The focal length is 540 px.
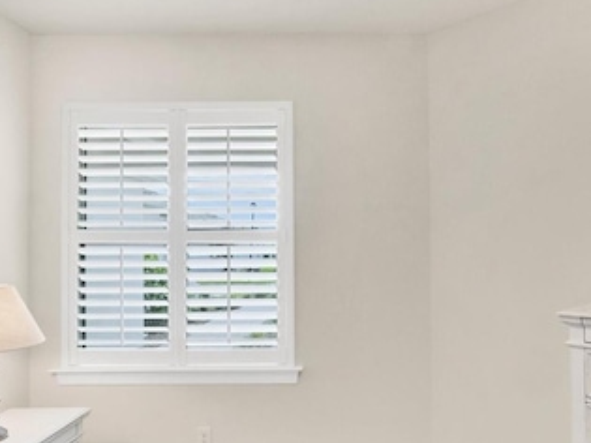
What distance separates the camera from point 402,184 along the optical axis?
2.87 metres

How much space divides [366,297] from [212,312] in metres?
0.84

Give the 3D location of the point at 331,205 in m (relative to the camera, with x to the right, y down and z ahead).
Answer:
(0.20, -0.08, 2.91)

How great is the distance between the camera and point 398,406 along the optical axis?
2819mm

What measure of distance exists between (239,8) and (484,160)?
1.41m

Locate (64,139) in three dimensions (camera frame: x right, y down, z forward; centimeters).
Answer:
(-123, -43, 305)

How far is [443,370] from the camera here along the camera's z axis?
2753 mm

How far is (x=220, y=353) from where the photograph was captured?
2.92 metres

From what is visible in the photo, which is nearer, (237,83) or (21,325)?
(21,325)

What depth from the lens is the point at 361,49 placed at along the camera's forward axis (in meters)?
2.93

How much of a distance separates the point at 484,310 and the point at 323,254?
885mm

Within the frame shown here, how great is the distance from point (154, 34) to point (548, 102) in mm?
2060

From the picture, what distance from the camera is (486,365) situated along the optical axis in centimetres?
258

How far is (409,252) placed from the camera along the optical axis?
9.36ft

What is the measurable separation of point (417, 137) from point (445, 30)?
56cm

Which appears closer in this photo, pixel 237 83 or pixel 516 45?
pixel 516 45

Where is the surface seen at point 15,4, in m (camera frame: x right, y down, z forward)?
(-1.32, -1.02, 2.75)

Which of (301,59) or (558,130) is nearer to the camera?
(558,130)

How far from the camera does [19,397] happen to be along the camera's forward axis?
2.94 metres

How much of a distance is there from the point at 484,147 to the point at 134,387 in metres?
2.23

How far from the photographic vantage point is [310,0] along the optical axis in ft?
8.50
